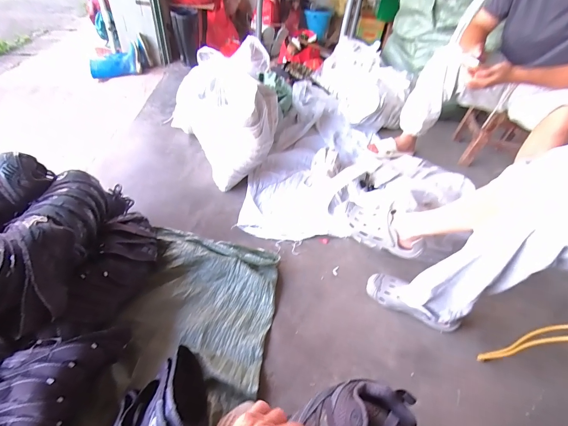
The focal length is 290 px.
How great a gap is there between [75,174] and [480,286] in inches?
41.62

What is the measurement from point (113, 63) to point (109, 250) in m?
1.878

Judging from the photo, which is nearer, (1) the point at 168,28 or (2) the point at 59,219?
(2) the point at 59,219

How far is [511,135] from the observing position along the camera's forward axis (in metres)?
1.677

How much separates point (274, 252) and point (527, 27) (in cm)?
126.5

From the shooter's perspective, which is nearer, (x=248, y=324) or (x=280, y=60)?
(x=248, y=324)

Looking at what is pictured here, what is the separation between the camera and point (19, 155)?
0.694m

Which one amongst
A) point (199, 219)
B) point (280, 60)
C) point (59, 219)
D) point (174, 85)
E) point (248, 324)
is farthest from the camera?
point (280, 60)

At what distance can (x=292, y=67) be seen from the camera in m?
2.242

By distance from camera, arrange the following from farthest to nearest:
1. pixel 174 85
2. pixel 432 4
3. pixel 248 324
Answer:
pixel 174 85
pixel 432 4
pixel 248 324

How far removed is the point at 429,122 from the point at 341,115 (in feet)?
1.666

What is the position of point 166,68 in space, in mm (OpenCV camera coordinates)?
(-915, -1125, 2211)

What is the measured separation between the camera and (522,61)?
45.74 inches

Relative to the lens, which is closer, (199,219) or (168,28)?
(199,219)

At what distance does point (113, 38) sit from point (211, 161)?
5.489 ft

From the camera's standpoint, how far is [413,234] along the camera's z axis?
2.752 feet

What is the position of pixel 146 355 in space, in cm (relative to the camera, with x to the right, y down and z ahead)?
(-36.1, 37.2, 75.3)

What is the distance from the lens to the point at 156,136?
4.917 feet

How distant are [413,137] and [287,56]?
4.360 ft

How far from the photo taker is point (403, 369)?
818mm

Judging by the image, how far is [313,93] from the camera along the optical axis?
187.9 centimetres

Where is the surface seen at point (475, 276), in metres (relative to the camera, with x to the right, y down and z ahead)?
(0.414, 0.138, 0.644)

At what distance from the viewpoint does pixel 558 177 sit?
20.26 inches
